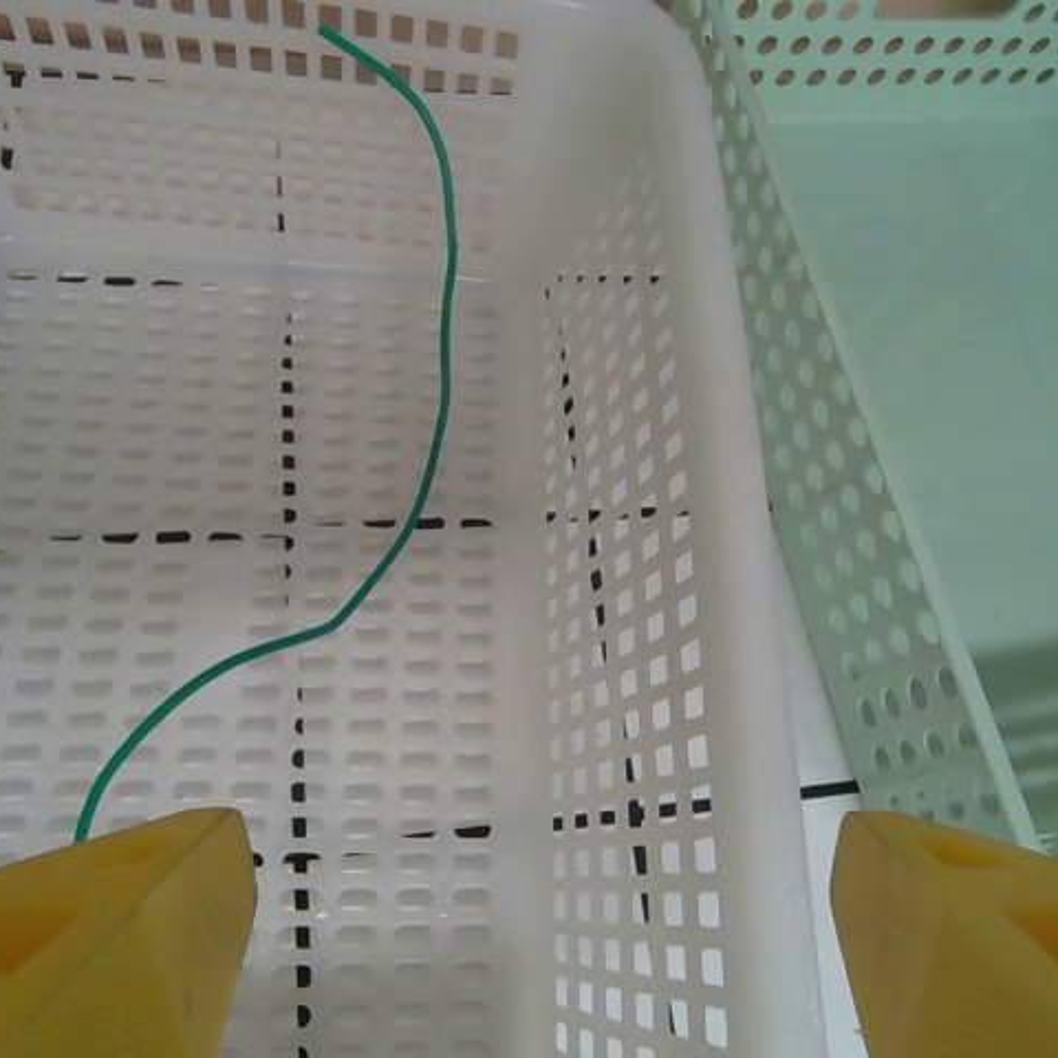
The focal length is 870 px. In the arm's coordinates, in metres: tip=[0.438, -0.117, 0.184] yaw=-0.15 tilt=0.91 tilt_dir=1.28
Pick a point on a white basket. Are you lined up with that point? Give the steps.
White basket: pixel (135, 232)
Where the gripper would land, going straight down: (431, 903)
Gap right in the picture ≈ -0.116 m
Gap up in the picture ≈ 0.214 m
Picture right, in the arm's axes = (cos(yaw), sin(yaw)) = (cos(-0.15), sin(-0.15)) = (0.989, -0.149)
Picture up, in the arm's axes = (-sin(yaw), cos(yaw)) = (0.149, 0.989)
Move = gap right · picture right + gap up · picture up = -0.116 · (0.989, -0.149) + 0.214 · (0.149, 0.989) = (-0.083, 0.229) m
Goal = tip + move = (0.438, -0.117) + (-0.083, 0.229) = (0.355, 0.112) m
Length of the move = √((-0.083)² + 0.229²) = 0.244 m
Lined up (within 0.02 m)? 0.244 ≥ 0.02, so no
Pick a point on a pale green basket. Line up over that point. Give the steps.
Pale green basket: pixel (988, 208)
Where the gripper would land, going straight down: (431, 903)
Gap right in the picture ≈ 0.233 m
Gap up in the picture ≈ 0.288 m
Picture right, in the arm's axes = (cos(yaw), sin(yaw)) = (cos(-0.15), sin(-0.15)) = (0.989, -0.149)
Picture up, in the arm's axes = (-sin(yaw), cos(yaw)) = (0.149, 0.989)
Move = gap right · picture right + gap up · picture up = 0.233 · (0.989, -0.149) + 0.288 · (0.149, 0.989) = (0.273, 0.250) m
Goal = tip + move = (0.438, -0.117) + (0.273, 0.250) = (0.711, 0.133) m
Length of the move = √(0.273² + 0.250²) = 0.370 m
Lined up before moving (within 0.02 m)? 0.370 ≥ 0.02, so no
